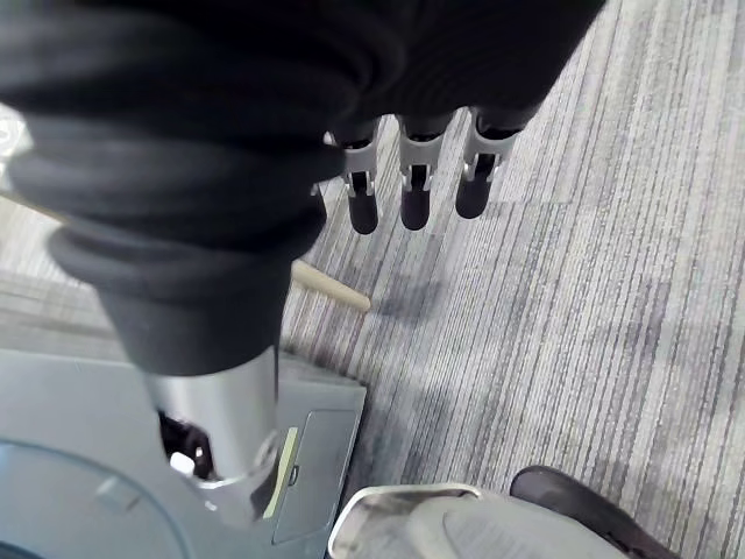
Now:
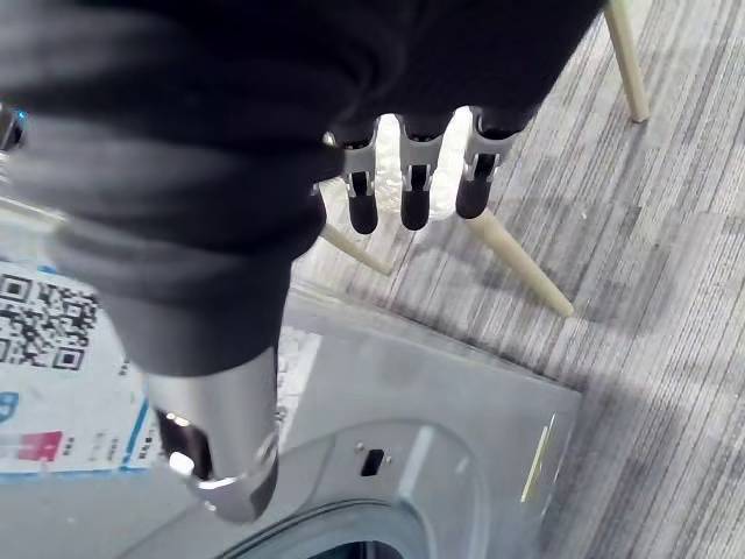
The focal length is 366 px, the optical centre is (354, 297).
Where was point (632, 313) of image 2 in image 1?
[414, 303]
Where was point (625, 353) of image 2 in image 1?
[408, 343]
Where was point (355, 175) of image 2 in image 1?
on the gripper
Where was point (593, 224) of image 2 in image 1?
[388, 220]
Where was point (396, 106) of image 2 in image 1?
on the gripper
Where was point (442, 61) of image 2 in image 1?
on the gripper
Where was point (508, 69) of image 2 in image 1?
on the gripper
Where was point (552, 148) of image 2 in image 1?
hidden
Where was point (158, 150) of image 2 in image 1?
on the gripper
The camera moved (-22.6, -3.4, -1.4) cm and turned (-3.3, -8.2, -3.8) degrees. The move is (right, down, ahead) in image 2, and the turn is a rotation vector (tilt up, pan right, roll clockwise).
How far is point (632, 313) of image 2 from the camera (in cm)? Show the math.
In image 1: (414, 303)
Lens distortion: small
With the camera's turn undone = (414, 303) rotated by (3.3, 8.2, 3.8) degrees = (470, 288)
Disparity in x = 470 − 632 = -162 px
Pixels from centre = 470 − 354 = 116 px
Depth = (focal length × move right − pixels from centre × move ahead) / disparity = (366 × (-22.6) − 116 × (-1.4)) / (-162) = (-8271.6 − (-162.4)) / (-162) = -8109.2 / (-162) = 50.1 cm
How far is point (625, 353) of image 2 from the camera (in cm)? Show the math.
In image 1: (408, 343)
Lens distortion: small
With the camera's turn undone = (408, 343) rotated by (3.3, 8.2, 3.8) degrees = (460, 328)
Disparity in x = 460 − 625 = -165 px
Pixels from centre = 460 − 354 = 106 px
Depth = (focal length × move right − pixels from centre × move ahead) / disparity = (366 × (-22.6) − 106 × (-1.4)) / (-165) = (-8271.6 − (-148.4)) / (-165) = -8123.2 / (-165) = 49.2 cm
